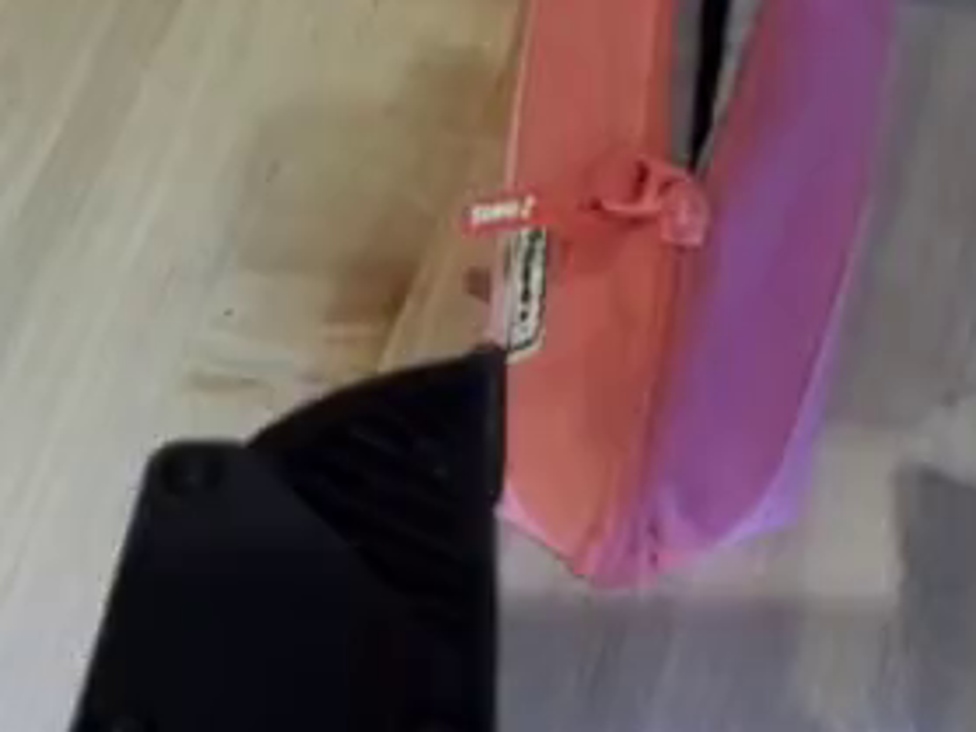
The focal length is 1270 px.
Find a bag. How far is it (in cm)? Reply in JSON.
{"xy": [676, 218], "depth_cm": 23.4}
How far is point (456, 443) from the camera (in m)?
0.150
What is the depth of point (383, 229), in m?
0.339
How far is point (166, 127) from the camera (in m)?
0.349
